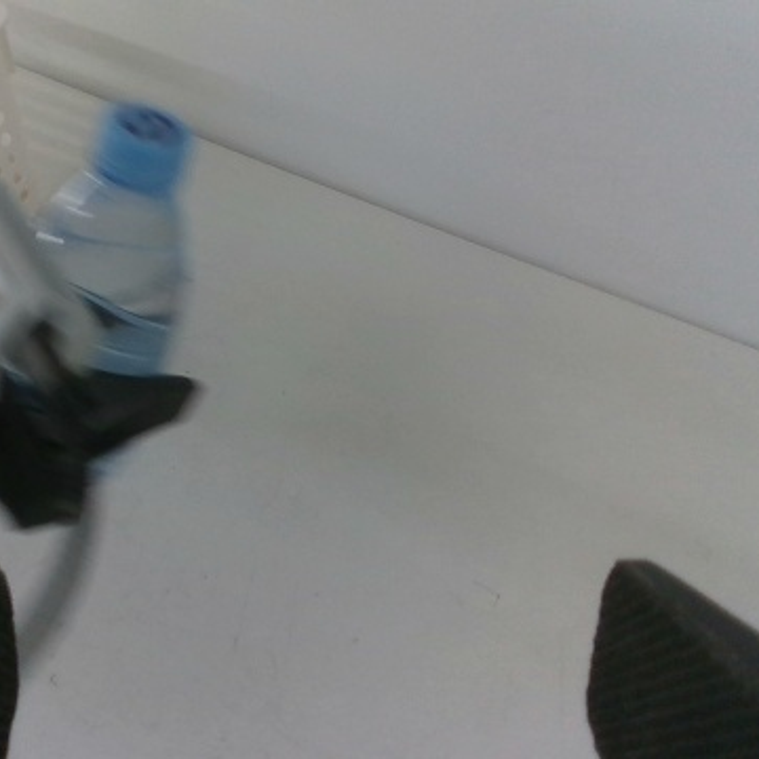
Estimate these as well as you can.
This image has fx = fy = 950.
[request] How should I move — left/right, up/down — so the gripper aims at the bottle at pixel (108, 224)?
(A) left: 6.1 centimeters, up: 0.1 centimeters (B) right: 6.1 centimeters, up: 0.1 centimeters
[reply] (A)
[request] Tell me the distance from the viewpoint to the bottle at pixel (108, 224).
(A) 35.7 centimeters (B) 20.2 centimeters
[reply] (A)
